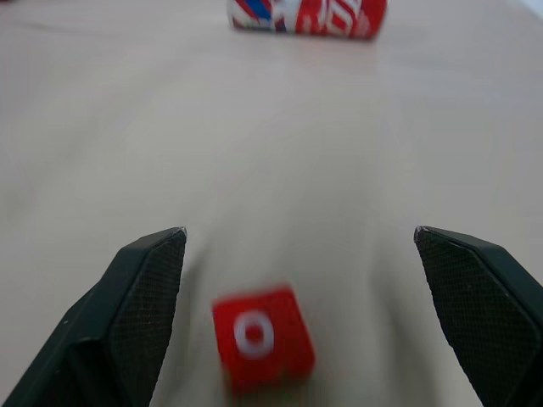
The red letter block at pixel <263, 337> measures 2.7 cm across.
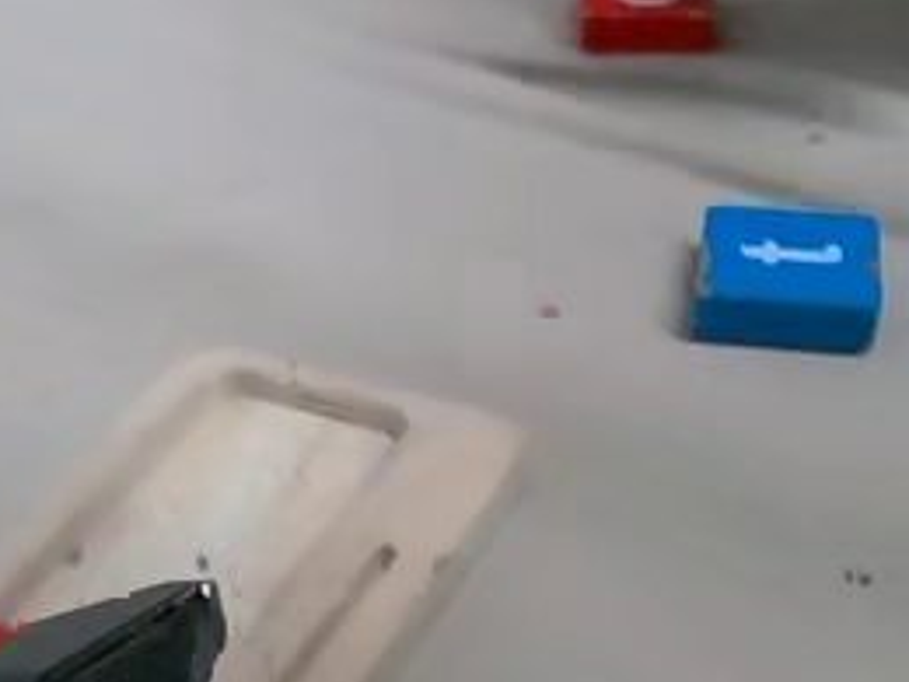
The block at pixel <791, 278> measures 3.1 cm across.
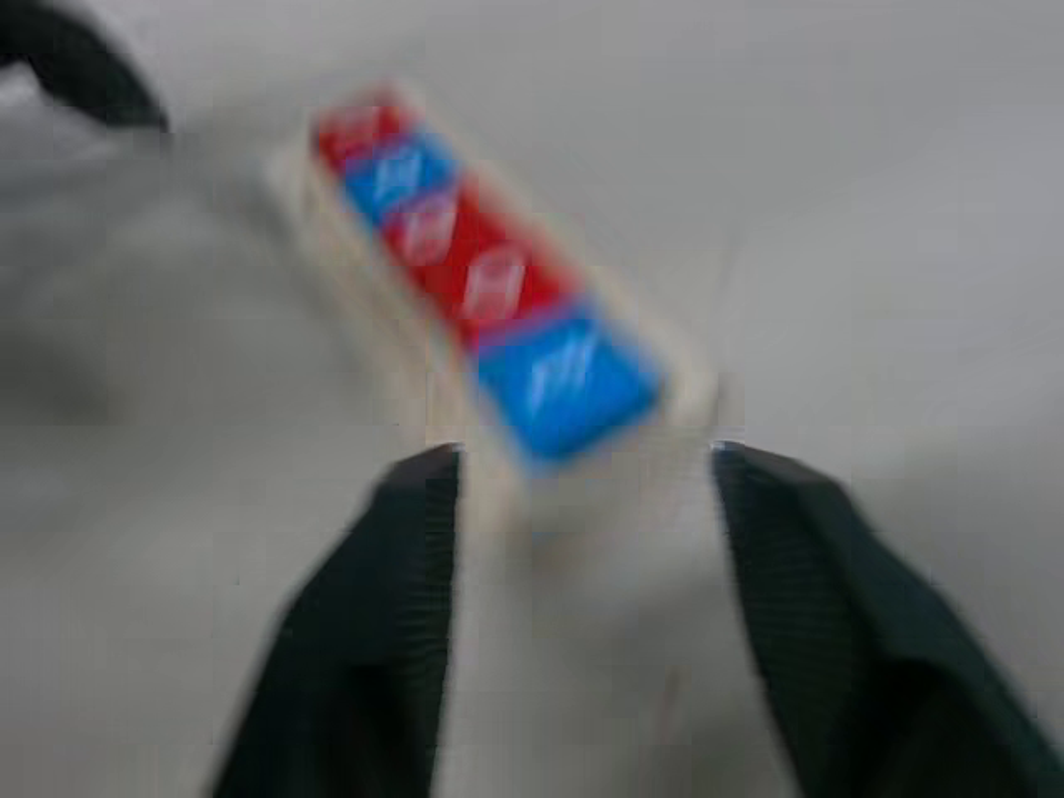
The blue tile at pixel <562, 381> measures 3.1 cm across.
